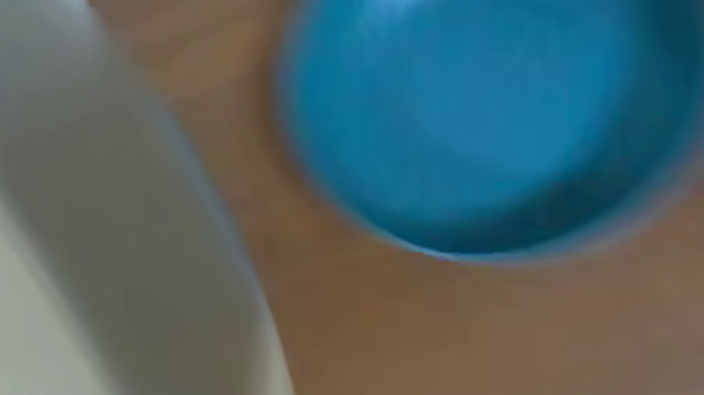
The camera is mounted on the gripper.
The camera's distance to the spot at pixel 648,71 comes out to 375 mm.
Of the spot at pixel 472,86 and the spot at pixel 648,387, the camera is farther from the spot at pixel 472,86.
The camera's distance to the spot at pixel 341,268 comes out to 391 mm.
The distance from the camera to the spot at pixel 485,187 is 385 mm.
The camera sees the spot at pixel 503,341 at a depth of 363 mm.
The spot at pixel 435,47 has a depth from the camera of 412 mm.
Measured in 3D, the distance from the spot at pixel 648,387 to the spot at pixel 341,268 is 159 mm.
As the crow flies, the spot at pixel 503,341 to the spot at pixel 435,47 is 167 mm.
